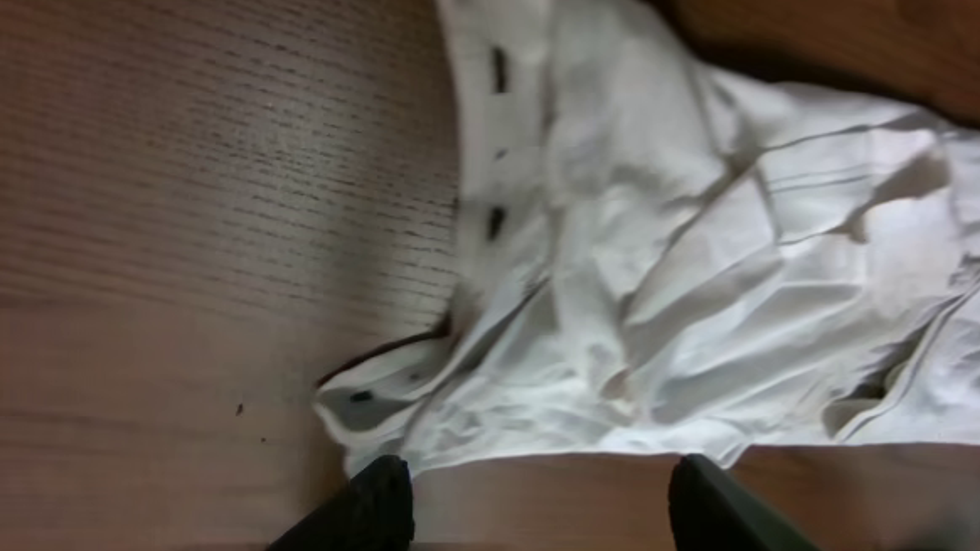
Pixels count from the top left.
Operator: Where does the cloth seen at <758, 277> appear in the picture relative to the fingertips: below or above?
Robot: above
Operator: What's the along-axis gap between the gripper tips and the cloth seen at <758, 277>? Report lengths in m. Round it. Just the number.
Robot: 0.13
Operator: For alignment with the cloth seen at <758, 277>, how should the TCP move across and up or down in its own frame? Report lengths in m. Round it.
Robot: 0.09 right and 0.02 down
